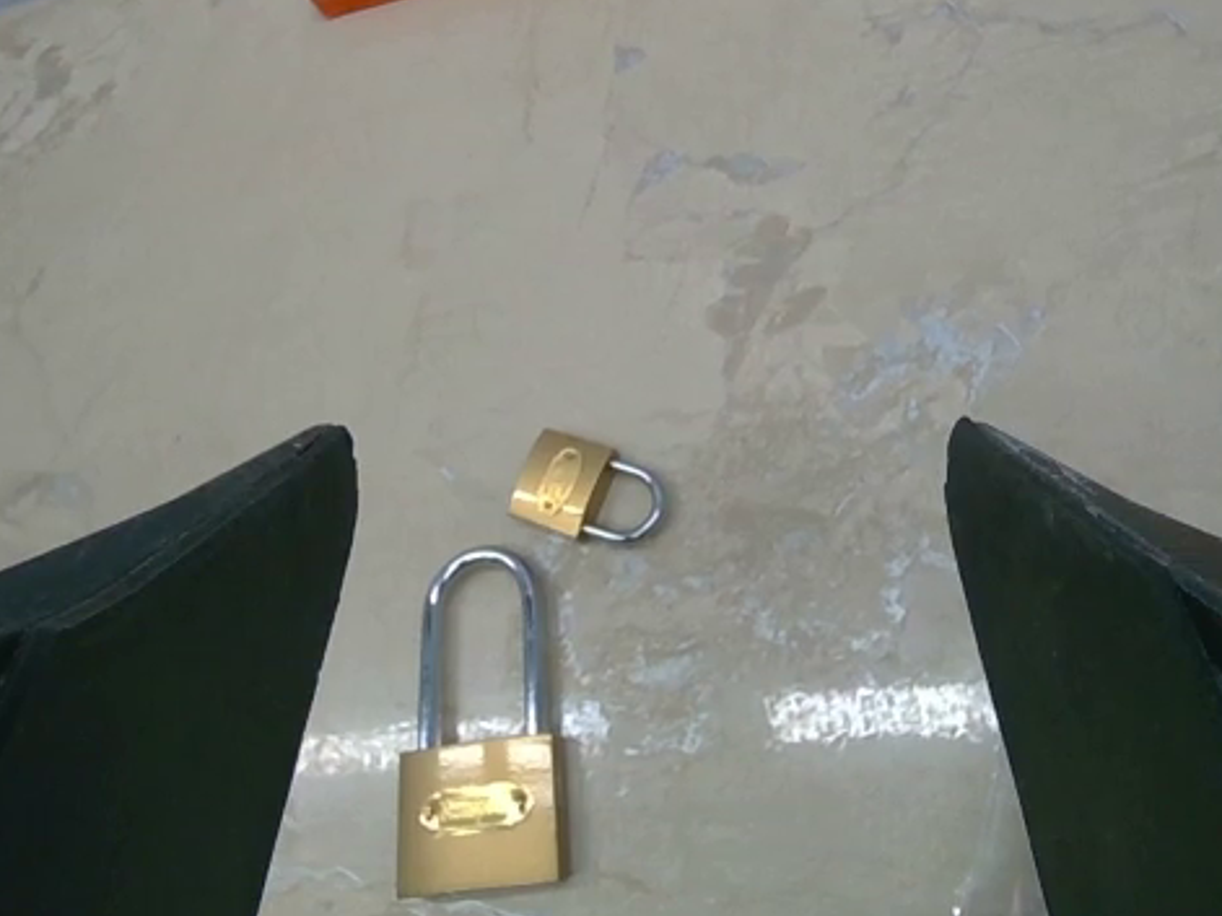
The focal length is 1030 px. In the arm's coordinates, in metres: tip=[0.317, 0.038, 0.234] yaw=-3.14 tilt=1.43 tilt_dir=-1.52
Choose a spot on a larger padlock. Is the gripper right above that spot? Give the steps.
Larger padlock: at (483, 810)
Going straight down, the gripper lands at: (856, 716)
Offset right in the picture ≈ -0.122 m
Offset up in the picture ≈ -0.027 m
Picture right, in the arm's axes = (cos(yaw), sin(yaw)) = (cos(-3.14), sin(-3.14)) = (-1.000, -0.002)
Picture up, in the arm's axes = (-sin(yaw), cos(yaw)) = (0.002, -1.000)
Move = offset right * picture right + offset up * picture up = -0.122 * (-1.000, -0.002) + (-0.027) * (0.002, -1.000) = (0.122, 0.027) m
Goal = tip + move = (0.317, 0.038) + (0.122, 0.027) = (0.439, 0.065) m
Length of the move = sqrt(0.122^2 + 0.027^2) = 0.125 m
Lined up (within 0.02 m)? 0.125 >= 0.02, so no
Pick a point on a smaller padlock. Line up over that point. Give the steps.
Smaller padlock: at (569, 473)
Going straight down, the gripper lands at: (856, 716)
Offset right in the picture ≈ -0.097 m
Offset up in the picture ≈ 0.088 m
Picture right, in the arm's axes = (cos(yaw), sin(yaw)) = (cos(-3.14), sin(-3.14)) = (-1.000, -0.002)
Picture up, in the arm's axes = (-sin(yaw), cos(yaw)) = (0.002, -1.000)
Move = offset right * picture right + offset up * picture up = -0.097 * (-1.000, -0.002) + 0.088 * (0.002, -1.000) = (0.097, -0.088) m
Goal = tip + move = (0.317, 0.038) + (0.097, -0.088) = (0.414, -0.050) m
Length of the move = sqrt(0.097^2 + (-0.088)^2) = 0.131 m
Lined up before the move (within 0.02 m)? 0.131 >= 0.02, so no
